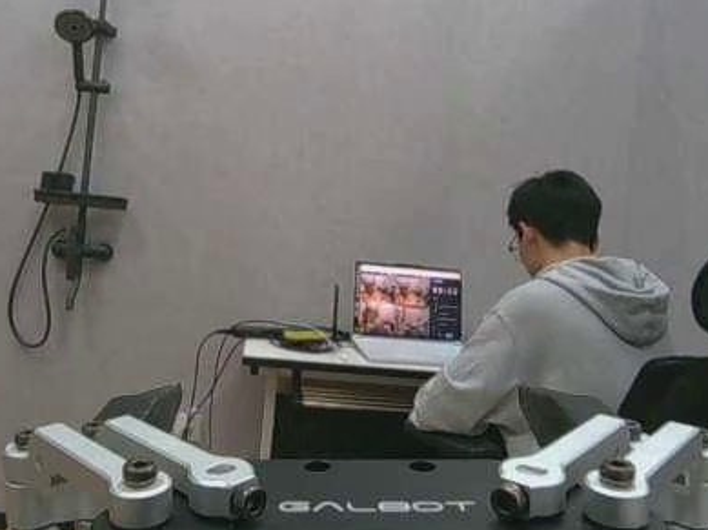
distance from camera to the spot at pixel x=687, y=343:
2.04 m
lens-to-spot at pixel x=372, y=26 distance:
2.34 m
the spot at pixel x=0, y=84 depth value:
2.21 m
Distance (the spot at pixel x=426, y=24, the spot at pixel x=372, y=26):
0.18 m
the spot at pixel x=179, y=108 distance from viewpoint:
2.28 m
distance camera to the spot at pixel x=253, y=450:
2.33 m
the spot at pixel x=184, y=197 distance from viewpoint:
2.30 m
